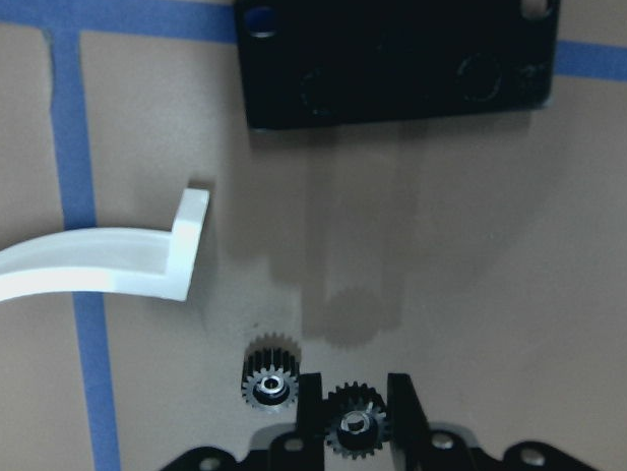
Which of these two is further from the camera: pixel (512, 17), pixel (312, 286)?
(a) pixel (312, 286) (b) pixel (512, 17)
(a)
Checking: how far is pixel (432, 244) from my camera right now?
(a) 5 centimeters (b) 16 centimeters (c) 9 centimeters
(b)
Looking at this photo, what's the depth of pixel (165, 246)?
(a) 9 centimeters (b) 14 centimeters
(b)
